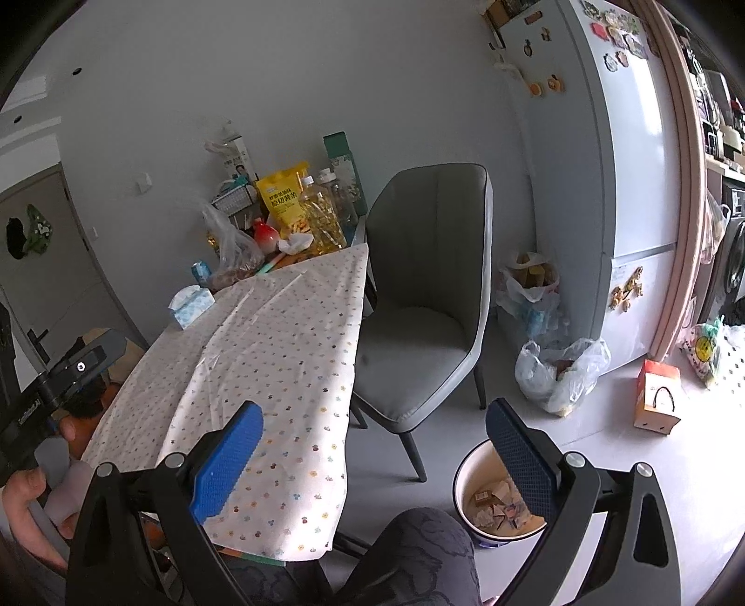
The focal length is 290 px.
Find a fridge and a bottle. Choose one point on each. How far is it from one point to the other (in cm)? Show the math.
Fridge: pixel (604, 226), depth: about 62.4 cm
Bottle: pixel (314, 201), depth: about 71.9 cm
Offset in the image plane: about 86.2 cm
Depth offset = 71.9 - 62.4 = 9.5 cm
Total distance = sqrt(offset in the image plane^2 + depth offset^2) = sqrt(86.2^2 + 9.5^2) = 86.7 cm
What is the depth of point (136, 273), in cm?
135.1
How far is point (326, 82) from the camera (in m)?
0.833
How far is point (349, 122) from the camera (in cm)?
93.4
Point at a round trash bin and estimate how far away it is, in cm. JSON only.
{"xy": [482, 465], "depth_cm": 57.0}
